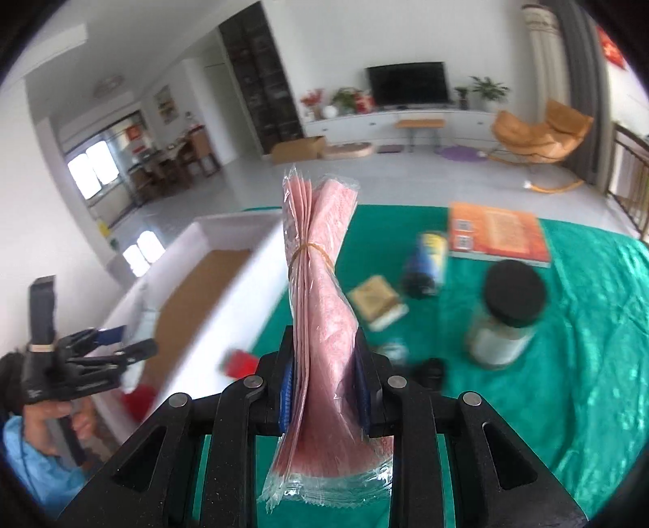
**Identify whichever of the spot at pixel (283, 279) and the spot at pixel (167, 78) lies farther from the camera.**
spot at pixel (167, 78)

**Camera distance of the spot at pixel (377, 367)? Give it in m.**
0.09

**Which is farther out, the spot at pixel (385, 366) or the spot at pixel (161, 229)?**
spot at pixel (161, 229)

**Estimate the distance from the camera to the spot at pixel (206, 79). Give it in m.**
2.93

